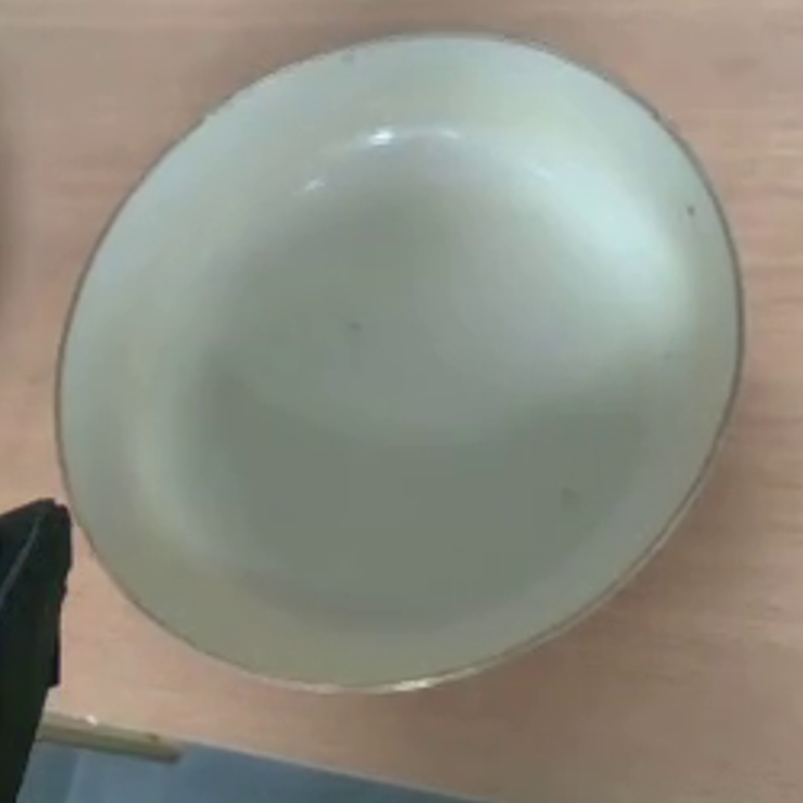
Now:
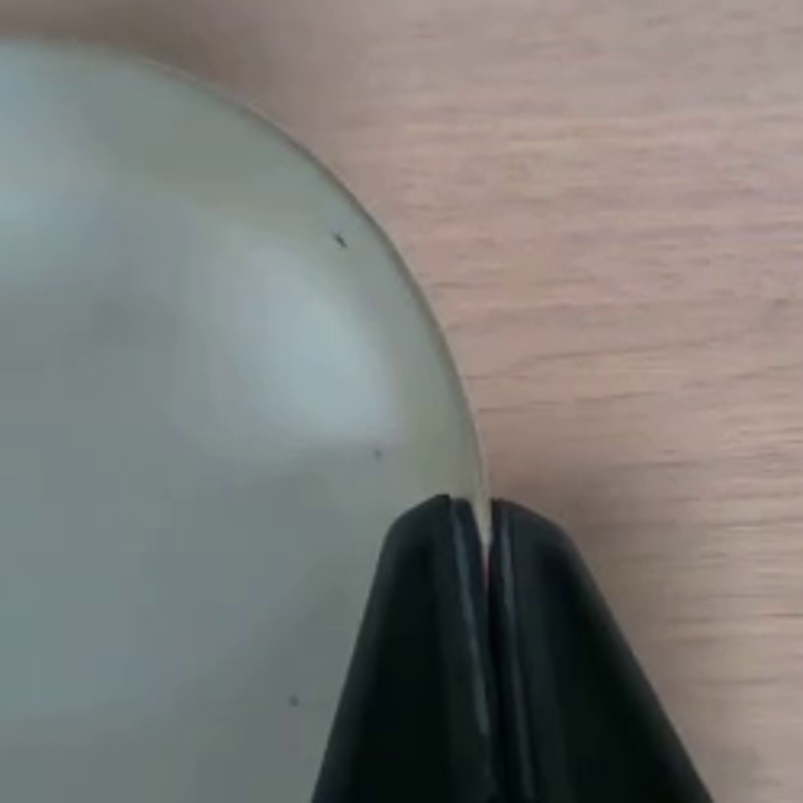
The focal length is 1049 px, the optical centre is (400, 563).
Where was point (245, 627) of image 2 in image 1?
[546, 456]
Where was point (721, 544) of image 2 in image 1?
out of view
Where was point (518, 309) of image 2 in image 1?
[766, 267]
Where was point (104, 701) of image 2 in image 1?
[445, 493]
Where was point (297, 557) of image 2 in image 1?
[587, 413]
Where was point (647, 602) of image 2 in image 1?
out of view
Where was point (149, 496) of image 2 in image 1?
[493, 364]
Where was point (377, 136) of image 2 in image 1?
[681, 137]
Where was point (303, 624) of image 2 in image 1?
[585, 457]
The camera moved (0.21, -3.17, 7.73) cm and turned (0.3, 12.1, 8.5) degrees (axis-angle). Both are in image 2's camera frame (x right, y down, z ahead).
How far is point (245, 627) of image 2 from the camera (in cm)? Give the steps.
In image 1: (546, 456)
Lens distortion: small
Without the rotation = (546, 456) rotated by (-0.3, -12.1, -8.5) degrees = (307, 458)
Shift in y = 458 - 627 = -169 px
Pixels from centre = 458 - 563 = -105 px
Depth = (focal length × move down - pixels from centre × move ahead) / shift = (1049 × (-3.17) - (-105) × 7.73) / (-169) = (-3325.33 - (-811.65)) / (-169) = -2513.68 / (-169) = 14.9 cm
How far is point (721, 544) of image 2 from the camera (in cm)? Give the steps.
In image 1: out of view, so can't triangulate
Depth by eye ≈ 14.9 cm
